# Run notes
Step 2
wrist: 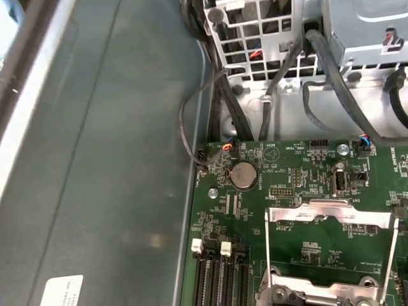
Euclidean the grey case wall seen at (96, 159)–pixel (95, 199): 0.6 inches
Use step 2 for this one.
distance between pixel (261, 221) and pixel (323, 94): 3.7 inches
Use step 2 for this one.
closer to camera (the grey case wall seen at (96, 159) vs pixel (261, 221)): The grey case wall seen at (96, 159)
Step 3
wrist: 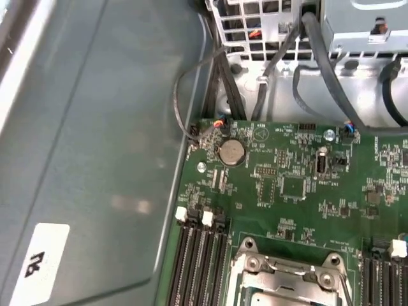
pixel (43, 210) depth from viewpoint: 3.1 inches
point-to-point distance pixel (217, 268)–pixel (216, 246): 0.4 inches
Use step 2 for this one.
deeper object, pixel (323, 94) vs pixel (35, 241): Pixel (323, 94)
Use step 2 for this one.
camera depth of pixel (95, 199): 3.5 inches
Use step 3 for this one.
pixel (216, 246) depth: 5.0 inches
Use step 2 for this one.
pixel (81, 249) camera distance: 3.3 inches
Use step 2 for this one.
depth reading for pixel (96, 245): 3.5 inches
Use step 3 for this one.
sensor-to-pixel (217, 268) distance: 4.9 inches
